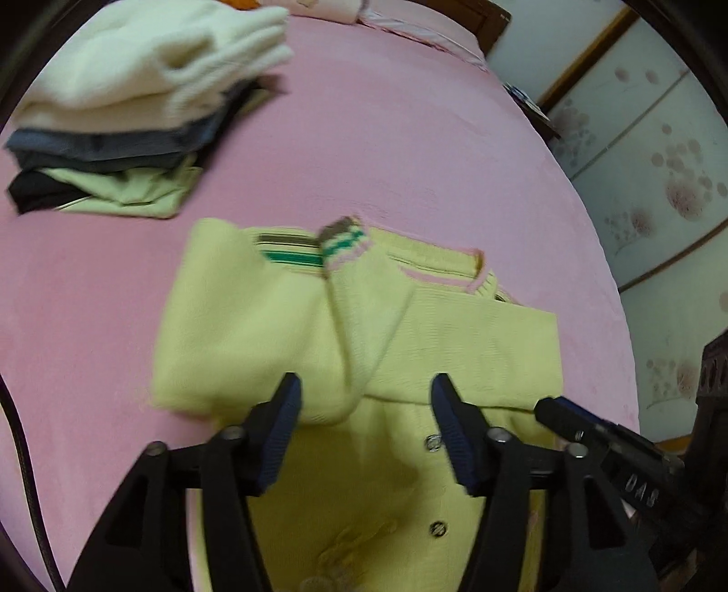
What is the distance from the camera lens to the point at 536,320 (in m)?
0.270

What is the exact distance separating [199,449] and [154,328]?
0.120 m

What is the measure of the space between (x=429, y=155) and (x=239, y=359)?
1.112 ft

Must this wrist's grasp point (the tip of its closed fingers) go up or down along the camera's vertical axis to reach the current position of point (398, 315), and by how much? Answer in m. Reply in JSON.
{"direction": "up", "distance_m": 0.031}

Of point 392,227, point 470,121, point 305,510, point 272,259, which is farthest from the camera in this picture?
point 470,121

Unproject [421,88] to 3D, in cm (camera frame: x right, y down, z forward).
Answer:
(12.5, -47.6, 45.5)

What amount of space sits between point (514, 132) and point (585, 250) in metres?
0.378

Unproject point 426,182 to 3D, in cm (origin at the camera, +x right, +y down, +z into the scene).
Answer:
(7.4, -14.9, 30.0)

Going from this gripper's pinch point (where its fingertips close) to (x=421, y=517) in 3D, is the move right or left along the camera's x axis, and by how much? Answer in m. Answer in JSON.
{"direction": "right", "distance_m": 0.040}

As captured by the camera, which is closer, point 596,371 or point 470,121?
point 596,371

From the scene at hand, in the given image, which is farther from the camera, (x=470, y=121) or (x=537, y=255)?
(x=470, y=121)

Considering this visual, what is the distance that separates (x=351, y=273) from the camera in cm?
20.2

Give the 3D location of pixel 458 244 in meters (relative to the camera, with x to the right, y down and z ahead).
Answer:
(0.099, -0.068, 0.275)

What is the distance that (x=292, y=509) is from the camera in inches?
5.13

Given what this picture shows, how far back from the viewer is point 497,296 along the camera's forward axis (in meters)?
0.266

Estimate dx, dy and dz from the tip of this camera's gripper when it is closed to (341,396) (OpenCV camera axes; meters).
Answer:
(-0.013, 0.020, 0.043)

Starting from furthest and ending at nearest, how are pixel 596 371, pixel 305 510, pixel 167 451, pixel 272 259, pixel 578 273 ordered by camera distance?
pixel 578 273
pixel 596 371
pixel 272 259
pixel 305 510
pixel 167 451

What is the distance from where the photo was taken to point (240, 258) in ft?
0.544

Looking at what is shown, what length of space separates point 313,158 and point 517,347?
278 millimetres

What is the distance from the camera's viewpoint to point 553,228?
1.311 feet

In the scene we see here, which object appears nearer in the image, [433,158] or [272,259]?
[272,259]

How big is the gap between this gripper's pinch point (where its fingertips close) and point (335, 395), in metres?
0.048

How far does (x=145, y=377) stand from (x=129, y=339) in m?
0.029

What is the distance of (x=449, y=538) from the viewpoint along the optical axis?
15.0 cm

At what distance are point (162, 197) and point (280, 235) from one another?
0.113 metres

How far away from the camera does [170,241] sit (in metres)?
0.176

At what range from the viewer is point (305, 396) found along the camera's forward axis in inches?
6.36
